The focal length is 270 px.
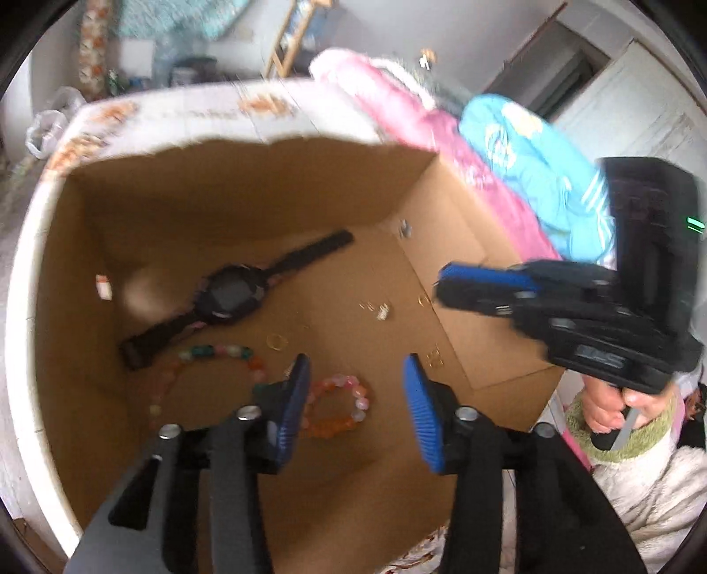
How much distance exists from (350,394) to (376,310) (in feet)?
0.280

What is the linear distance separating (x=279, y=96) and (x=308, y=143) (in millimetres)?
371

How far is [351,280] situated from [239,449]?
209 mm

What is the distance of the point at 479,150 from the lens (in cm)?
54.2

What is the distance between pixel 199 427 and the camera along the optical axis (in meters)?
0.150

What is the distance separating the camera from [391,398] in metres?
0.222

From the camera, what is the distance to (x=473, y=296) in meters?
0.130

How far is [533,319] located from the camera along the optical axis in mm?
95

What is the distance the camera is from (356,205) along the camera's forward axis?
0.870 feet

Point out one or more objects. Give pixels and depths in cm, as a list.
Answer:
- black watch [232, 294]: 19.3 cm
- cardboard box [229, 185]: 17.1 cm

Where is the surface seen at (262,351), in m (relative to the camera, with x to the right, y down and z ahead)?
(-0.070, 0.041, 0.196)

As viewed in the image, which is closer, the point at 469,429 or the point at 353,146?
the point at 469,429

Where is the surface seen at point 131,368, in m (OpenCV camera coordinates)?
(-0.162, 0.051, 0.143)

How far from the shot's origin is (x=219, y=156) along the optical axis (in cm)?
14.4

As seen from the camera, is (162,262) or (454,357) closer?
(162,262)

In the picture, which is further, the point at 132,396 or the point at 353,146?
the point at 353,146

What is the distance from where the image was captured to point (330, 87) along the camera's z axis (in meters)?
0.462

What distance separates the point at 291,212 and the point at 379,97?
0.448m
